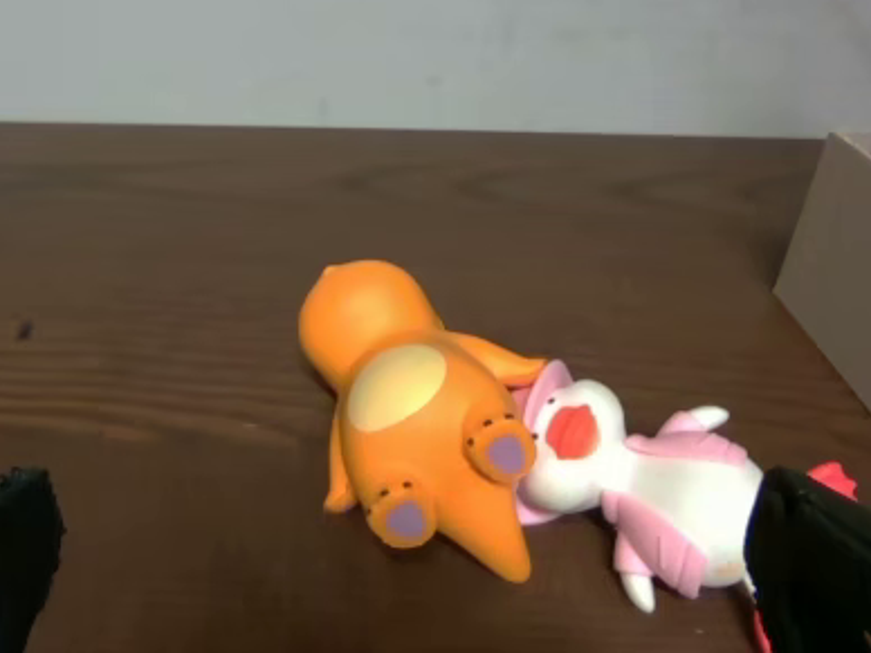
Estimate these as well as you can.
Q1. For the white duck toy at pixel [672, 483] to have a larger x coordinate than the orange toy at pixel [434, 447], which way must the x-axis increase across the image: right or left? Format: JSON
A1. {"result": "right"}

Q2. Suppose something hits the white duck toy at pixel [672, 483] on the side opposite the orange toy at pixel [434, 447]. Does the white duck toy at pixel [672, 483] move right or left in the image? Format: JSON
A2. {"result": "left"}

